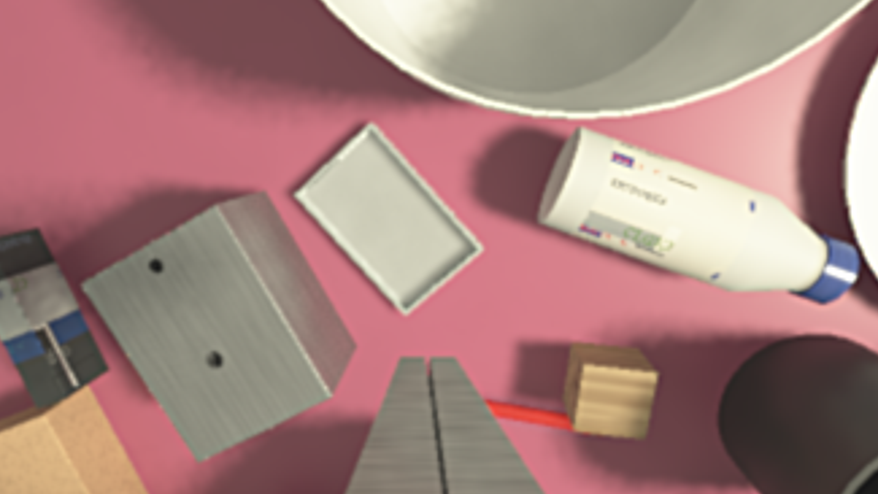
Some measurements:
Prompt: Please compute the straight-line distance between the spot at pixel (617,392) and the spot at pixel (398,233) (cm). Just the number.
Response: 13

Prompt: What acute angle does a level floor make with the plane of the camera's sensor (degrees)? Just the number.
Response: 11

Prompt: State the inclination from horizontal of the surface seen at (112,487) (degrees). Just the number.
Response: 90

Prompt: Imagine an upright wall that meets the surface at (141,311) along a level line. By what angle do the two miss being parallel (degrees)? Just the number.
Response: 90

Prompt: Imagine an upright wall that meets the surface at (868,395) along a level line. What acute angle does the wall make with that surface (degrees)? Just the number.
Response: 0

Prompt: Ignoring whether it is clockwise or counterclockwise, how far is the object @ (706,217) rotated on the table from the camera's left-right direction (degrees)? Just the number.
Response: 20

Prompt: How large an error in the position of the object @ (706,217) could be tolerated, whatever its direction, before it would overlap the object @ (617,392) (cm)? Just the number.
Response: 5

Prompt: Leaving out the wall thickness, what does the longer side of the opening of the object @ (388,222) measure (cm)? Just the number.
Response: 8

